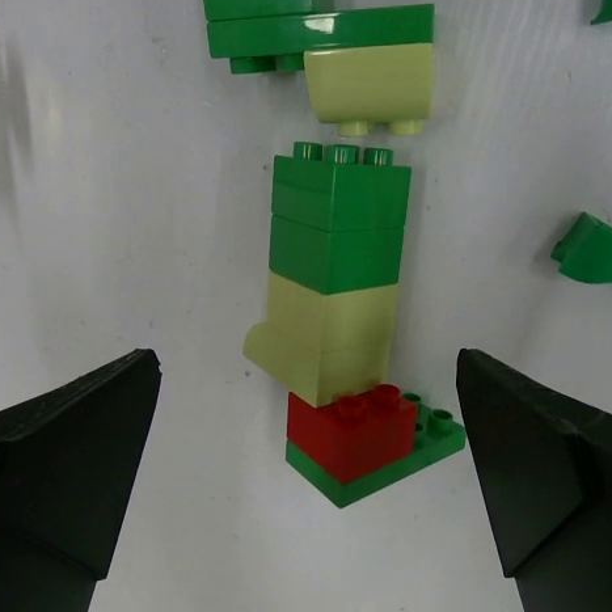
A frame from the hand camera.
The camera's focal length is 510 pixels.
Input: In 3D, how far are the fingertips from the green lego brick @ x=598, y=254? I need it in mm. No need to be exact. Reply in plain English.
Output: I'd put it at 100 mm.
